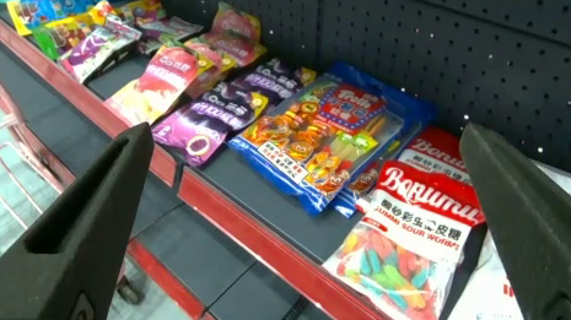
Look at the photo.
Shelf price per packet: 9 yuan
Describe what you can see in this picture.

Between two dark gripper jaws, a row of colourful sweet packets lies on a dark shelf with a red front edge and a black perforated back panel, and part of a wire cart shows at the left.

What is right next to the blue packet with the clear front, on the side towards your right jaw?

A red and white Bonuma packet of sour worms is next to it.

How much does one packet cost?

One packet costs 9 yuan.

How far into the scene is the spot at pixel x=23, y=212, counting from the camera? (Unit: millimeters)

Roughly 1124 millimeters

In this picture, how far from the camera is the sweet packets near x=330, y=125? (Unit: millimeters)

Roughly 540 millimeters

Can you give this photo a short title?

Colourful candy packets on a store shelf.

